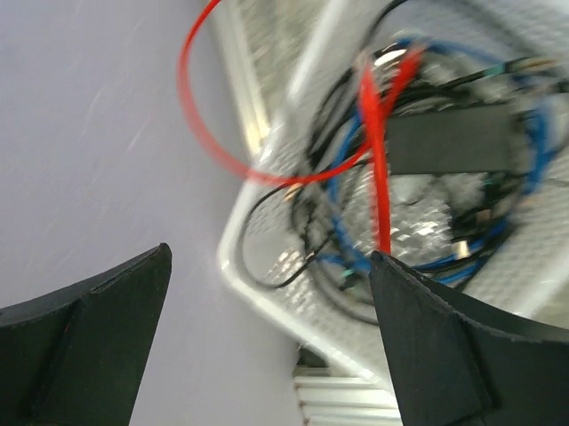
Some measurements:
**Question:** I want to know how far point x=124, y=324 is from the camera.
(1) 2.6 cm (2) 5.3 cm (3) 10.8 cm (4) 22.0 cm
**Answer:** 3

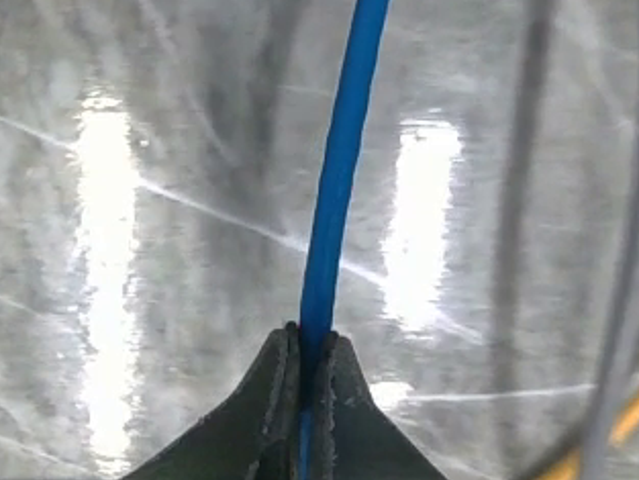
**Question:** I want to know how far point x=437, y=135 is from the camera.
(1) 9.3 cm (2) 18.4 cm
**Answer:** 2

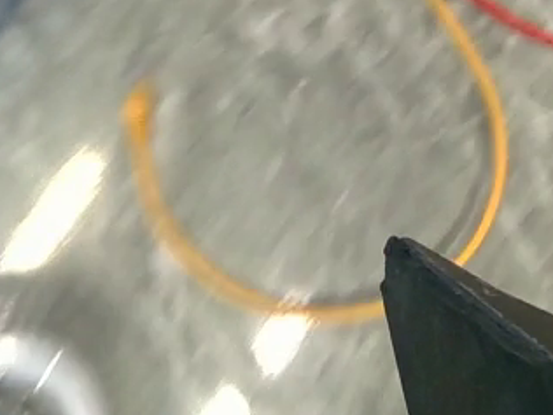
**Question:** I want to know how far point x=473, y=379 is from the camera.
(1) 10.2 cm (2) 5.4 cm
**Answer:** 1

